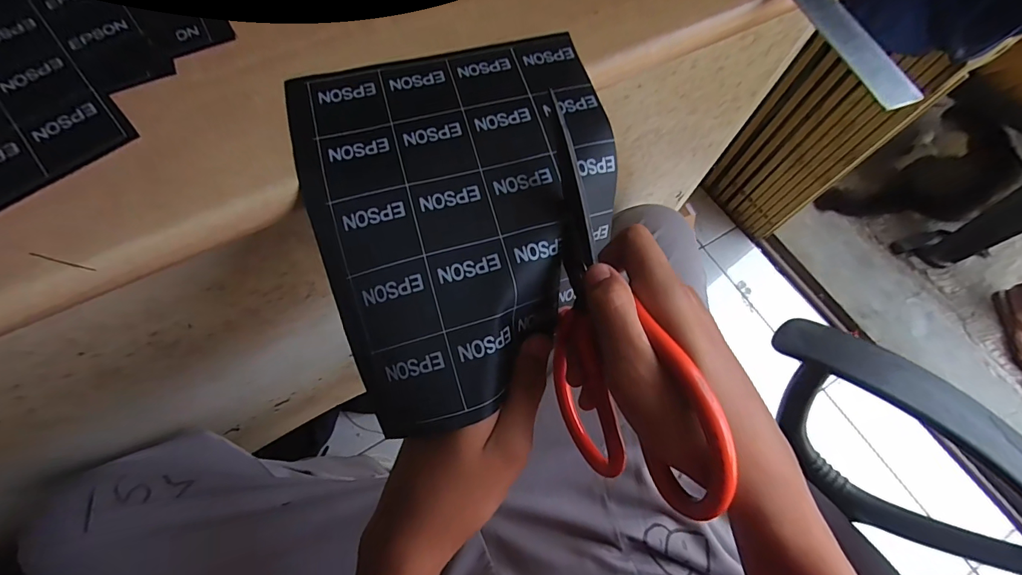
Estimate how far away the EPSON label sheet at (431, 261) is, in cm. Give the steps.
Edges: (415, 58), (477, 423)
Actual size ≈ 20.8 cm
Size in pixels = √((477 − 415)² + (423 − 58)²) = 370 px
Focal length ≈ 440 px
Distance = focal length × actual size ÷ size in pixels = 440 × 20.8 ÷ 370 = 24.7 cm
